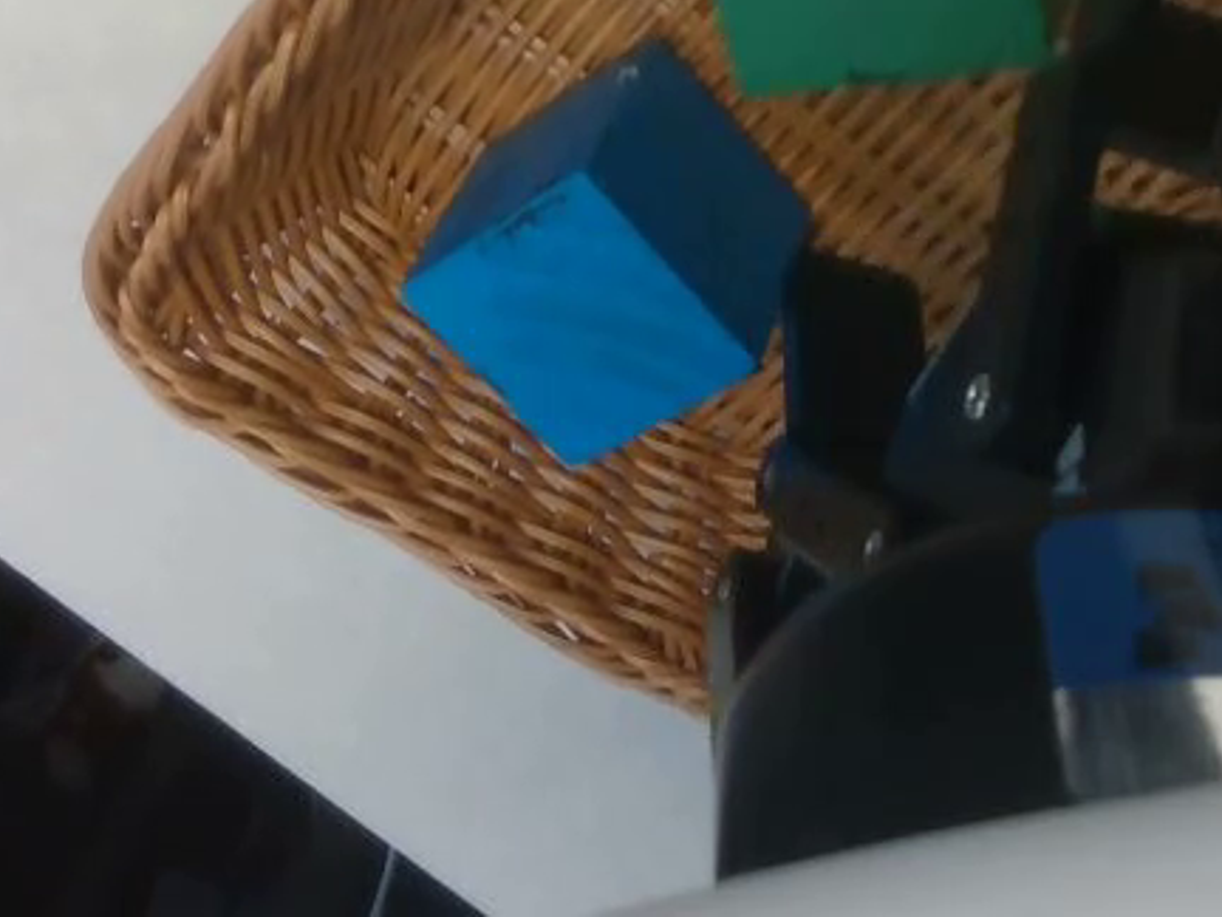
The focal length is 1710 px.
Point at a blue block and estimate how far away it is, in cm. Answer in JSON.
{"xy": [603, 264], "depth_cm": 29.7}
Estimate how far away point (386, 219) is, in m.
0.37
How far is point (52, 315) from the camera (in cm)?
43.9
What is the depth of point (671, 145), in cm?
31.2
